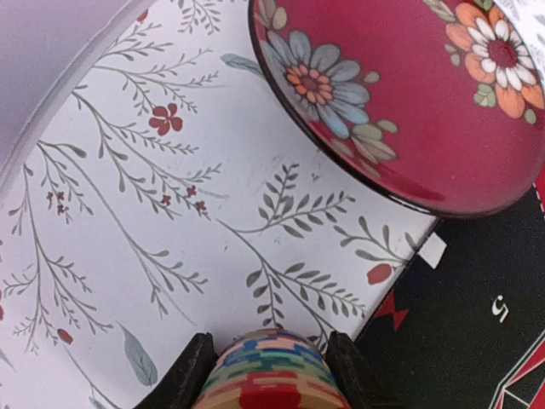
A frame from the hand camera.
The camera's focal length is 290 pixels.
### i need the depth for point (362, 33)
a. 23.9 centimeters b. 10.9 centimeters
b. 10.9 centimeters

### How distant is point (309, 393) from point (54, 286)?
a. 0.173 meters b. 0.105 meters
b. 0.105 meters

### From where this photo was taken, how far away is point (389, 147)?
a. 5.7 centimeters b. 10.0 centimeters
b. 10.0 centimeters

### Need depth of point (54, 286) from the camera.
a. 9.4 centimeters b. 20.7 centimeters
a. 9.4 centimeters

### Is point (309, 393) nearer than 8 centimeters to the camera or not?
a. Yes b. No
a. Yes

